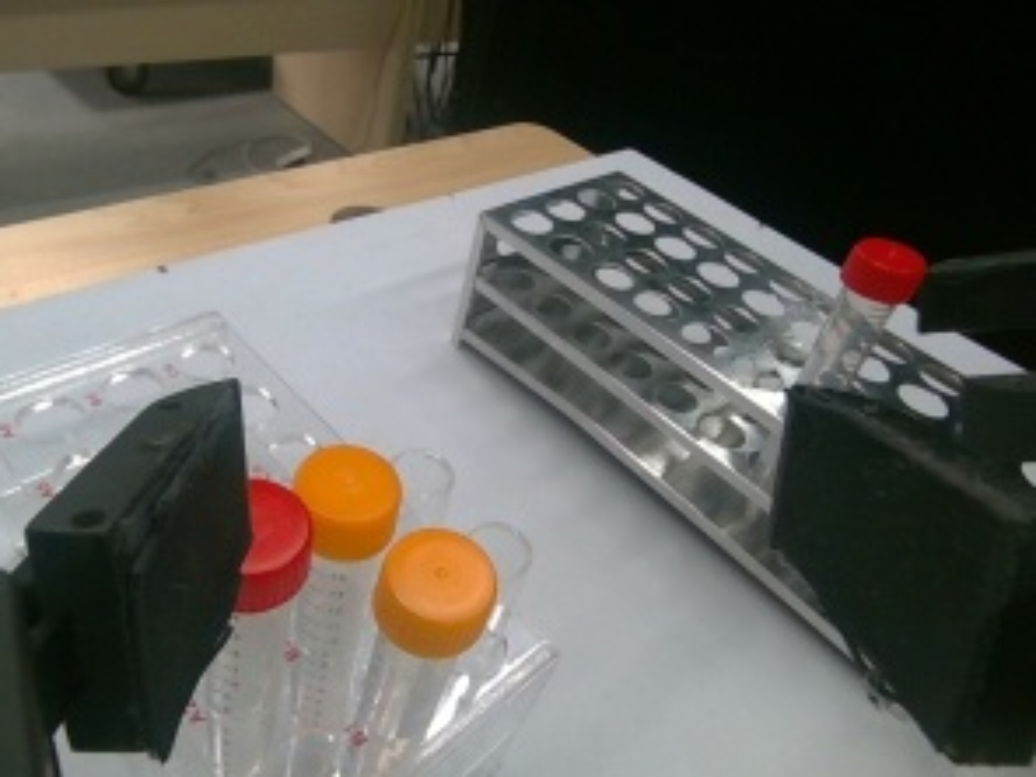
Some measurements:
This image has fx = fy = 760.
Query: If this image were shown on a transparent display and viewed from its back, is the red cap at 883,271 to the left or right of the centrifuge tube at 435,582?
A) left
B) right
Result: A)
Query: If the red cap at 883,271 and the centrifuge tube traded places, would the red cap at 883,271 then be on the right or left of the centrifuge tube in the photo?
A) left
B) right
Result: A)
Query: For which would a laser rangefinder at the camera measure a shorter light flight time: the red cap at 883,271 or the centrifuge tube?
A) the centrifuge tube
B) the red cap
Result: A)
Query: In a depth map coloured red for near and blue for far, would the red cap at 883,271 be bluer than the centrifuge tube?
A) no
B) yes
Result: B)
